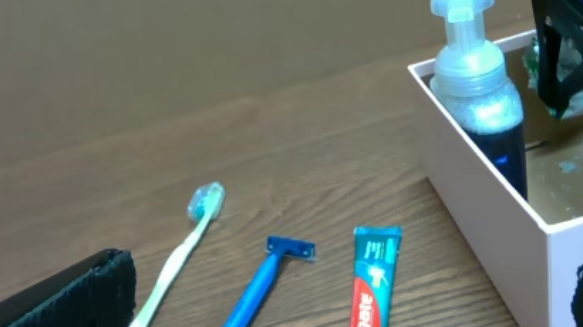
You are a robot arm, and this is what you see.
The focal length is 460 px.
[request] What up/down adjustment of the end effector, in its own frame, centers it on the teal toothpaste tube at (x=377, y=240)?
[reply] Down 6.1in.
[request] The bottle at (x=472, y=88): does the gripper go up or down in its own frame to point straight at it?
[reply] Down.
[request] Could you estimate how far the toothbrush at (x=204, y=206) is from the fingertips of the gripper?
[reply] About 13.6in.
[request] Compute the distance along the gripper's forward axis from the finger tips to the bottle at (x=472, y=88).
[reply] About 7.1in.
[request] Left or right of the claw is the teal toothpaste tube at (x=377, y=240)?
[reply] Right.
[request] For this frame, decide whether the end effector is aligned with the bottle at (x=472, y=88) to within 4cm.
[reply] No.
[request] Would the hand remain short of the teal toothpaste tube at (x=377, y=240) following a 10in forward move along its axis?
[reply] No.
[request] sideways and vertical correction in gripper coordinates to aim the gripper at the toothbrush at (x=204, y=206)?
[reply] Left 5.2in, down 7.2in.
